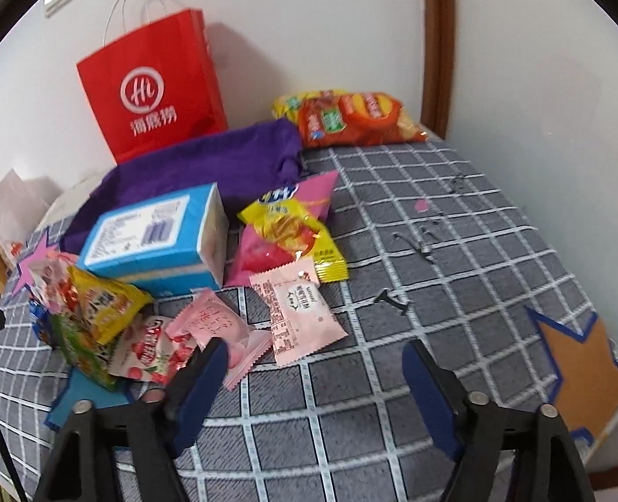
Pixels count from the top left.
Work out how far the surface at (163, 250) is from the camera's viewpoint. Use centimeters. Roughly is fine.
Roughly 19 centimeters.
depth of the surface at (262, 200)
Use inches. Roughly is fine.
Roughly 9 inches.
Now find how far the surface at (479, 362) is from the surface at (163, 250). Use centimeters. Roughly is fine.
Roughly 25 centimeters.
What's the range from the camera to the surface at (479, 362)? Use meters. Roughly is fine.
Roughly 0.15 meters.
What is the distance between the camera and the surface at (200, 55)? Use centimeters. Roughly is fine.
Roughly 33 centimeters.
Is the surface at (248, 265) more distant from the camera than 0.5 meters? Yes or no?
No.
